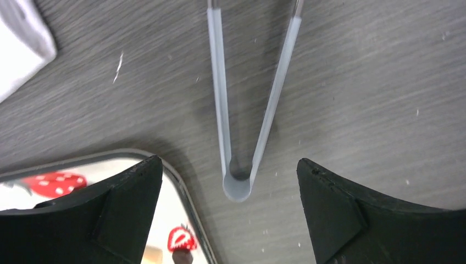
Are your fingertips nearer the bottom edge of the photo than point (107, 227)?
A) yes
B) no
B
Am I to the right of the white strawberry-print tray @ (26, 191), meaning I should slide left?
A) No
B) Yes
B
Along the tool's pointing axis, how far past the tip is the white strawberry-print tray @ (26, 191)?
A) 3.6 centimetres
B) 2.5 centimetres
B
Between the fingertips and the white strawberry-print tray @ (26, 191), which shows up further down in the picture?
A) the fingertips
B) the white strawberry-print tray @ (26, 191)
B
